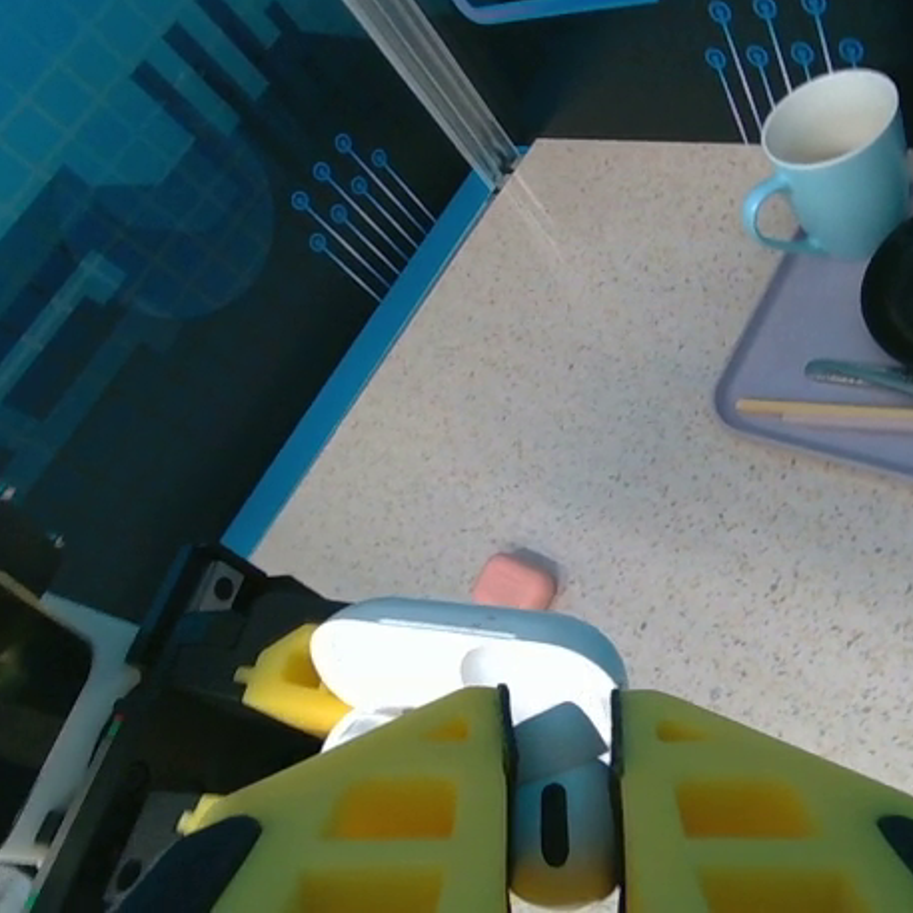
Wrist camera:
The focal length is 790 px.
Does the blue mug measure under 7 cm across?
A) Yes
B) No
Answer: B
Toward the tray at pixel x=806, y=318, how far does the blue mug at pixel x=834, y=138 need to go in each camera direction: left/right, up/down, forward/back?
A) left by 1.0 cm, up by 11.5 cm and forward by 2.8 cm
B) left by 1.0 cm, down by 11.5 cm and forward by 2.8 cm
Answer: B
